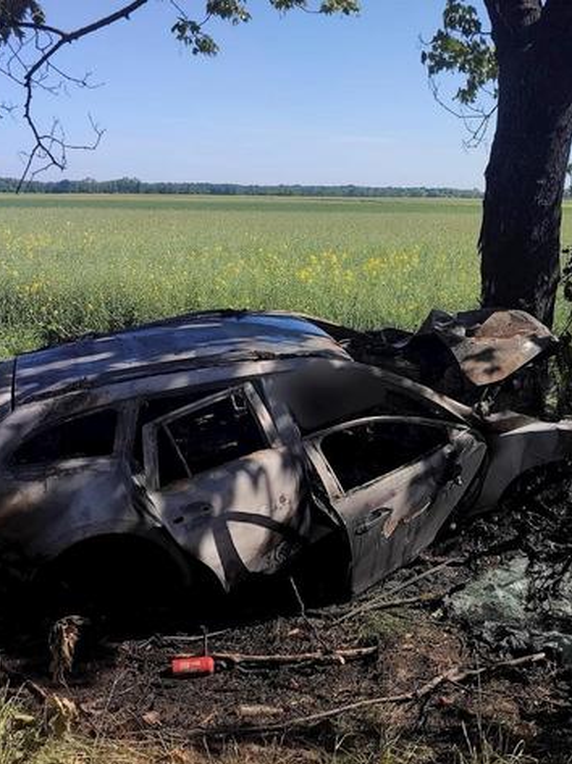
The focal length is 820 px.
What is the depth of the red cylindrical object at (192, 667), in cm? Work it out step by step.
Endpoints: (168, 667), (215, 665)
Real size: about 24.5 cm
Size in pixels = sqrt((215 - 168)^2 + (667 - 665)^2) = 47 px
Depth = focal length * real size / size in pixels = 820 * 24.5 / 47 = 427.4 cm
